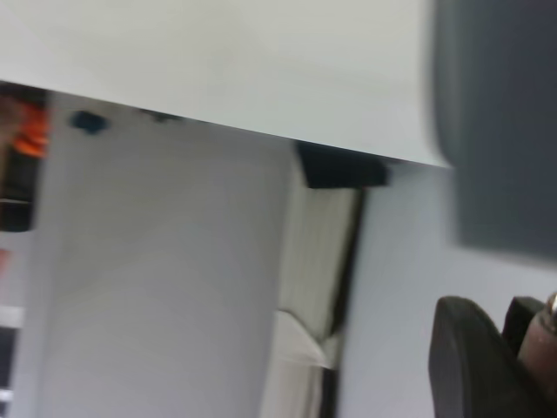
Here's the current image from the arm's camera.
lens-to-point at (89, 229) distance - 142 centimeters
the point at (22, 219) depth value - 368 centimeters
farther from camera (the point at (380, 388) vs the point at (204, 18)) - the point at (380, 388)
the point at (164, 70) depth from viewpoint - 40 centimeters
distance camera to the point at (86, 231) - 142 centimeters
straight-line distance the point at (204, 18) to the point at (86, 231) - 123 centimeters
